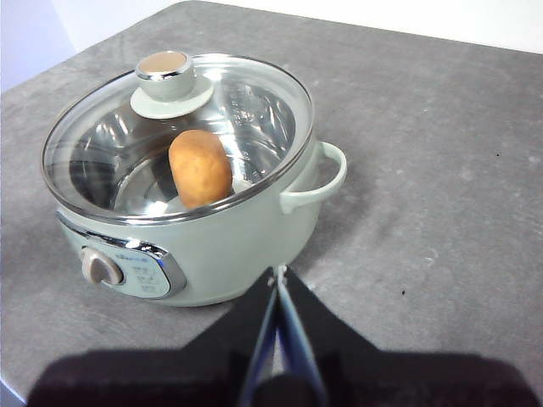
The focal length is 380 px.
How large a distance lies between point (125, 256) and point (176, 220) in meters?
0.054

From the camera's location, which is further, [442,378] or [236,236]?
[236,236]

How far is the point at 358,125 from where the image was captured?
0.538 m

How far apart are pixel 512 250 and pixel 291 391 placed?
37.1 cm

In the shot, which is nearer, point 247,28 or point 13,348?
point 13,348

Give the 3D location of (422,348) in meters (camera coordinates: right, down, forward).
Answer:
(0.120, 0.122, 0.321)

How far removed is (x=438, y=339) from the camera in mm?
324

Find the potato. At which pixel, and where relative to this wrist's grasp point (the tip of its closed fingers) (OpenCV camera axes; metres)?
[201, 166], offset (-0.069, -0.059, 0.213)

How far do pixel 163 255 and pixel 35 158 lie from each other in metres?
0.400

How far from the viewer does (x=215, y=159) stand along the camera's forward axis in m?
0.355

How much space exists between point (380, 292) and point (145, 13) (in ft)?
3.314

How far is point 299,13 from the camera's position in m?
0.824

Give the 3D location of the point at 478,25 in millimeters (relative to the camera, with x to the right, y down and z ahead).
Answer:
(336, -297, 644)

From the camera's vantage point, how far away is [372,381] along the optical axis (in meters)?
0.053

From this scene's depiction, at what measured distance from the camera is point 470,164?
46.1 cm

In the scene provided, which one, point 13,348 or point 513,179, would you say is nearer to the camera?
point 13,348

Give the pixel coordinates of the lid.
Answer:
(182, 127)

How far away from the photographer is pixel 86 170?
1.147 ft

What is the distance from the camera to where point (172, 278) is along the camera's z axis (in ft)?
0.970
